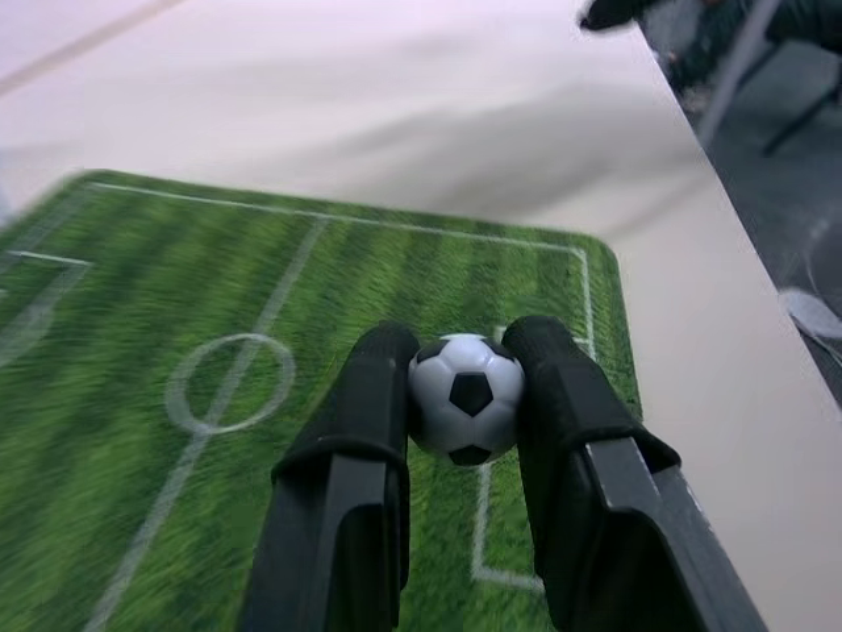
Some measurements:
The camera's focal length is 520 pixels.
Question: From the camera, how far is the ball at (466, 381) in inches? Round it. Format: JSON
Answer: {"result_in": 3}

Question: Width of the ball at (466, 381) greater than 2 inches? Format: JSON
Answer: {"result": false}

